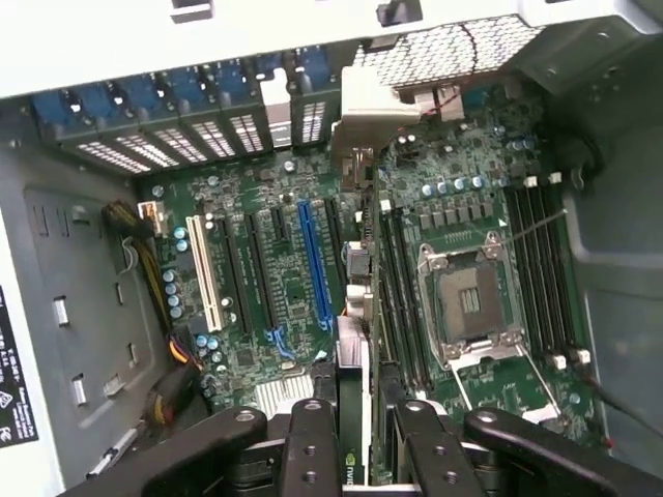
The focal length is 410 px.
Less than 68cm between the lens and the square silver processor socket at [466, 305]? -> yes
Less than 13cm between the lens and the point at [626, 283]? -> no
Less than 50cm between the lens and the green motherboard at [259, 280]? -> yes
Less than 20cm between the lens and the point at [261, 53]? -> yes
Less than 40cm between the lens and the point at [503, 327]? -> yes
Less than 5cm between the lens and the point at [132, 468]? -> no
